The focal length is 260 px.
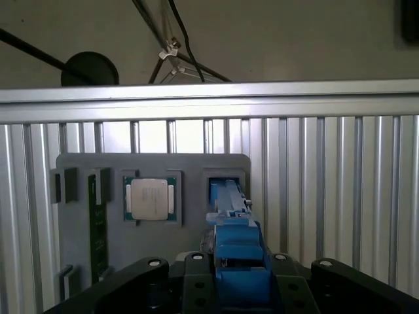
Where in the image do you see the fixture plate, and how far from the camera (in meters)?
(140, 238), 0.272 meters

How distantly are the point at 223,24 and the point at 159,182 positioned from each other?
3.223ft

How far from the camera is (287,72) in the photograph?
105.2cm

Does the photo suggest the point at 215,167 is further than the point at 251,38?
No

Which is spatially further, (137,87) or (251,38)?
(251,38)

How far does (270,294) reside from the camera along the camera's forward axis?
102mm

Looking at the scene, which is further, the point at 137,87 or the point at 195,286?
the point at 137,87

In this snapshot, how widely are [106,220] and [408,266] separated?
12.98 inches

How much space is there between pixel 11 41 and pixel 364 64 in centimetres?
121.3

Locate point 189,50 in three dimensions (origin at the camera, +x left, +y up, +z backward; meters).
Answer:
(0.078, 0.434, -1.018)

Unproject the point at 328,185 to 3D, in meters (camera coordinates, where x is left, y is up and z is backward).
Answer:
(-0.128, -0.027, -0.278)

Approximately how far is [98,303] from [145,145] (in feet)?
0.684

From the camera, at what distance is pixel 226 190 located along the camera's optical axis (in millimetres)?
207

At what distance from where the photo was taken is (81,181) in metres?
0.266

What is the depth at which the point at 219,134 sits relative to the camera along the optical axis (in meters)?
0.277

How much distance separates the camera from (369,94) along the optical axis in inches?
10.80

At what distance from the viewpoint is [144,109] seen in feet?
0.903

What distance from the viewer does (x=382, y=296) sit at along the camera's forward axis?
0.085 m
